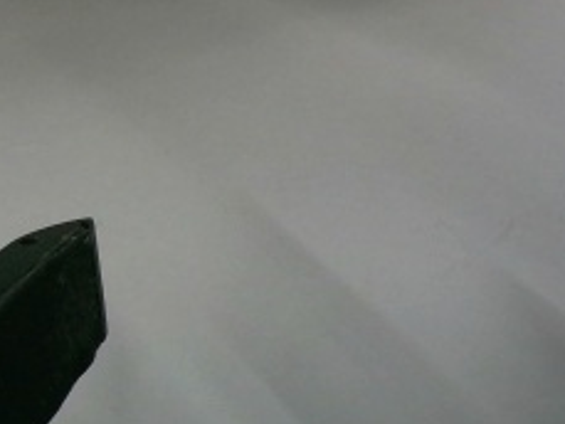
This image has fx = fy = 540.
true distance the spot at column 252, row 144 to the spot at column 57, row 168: 5.8 cm.
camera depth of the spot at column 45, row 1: 19.9 cm.
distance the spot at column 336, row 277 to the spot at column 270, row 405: 3.3 cm.
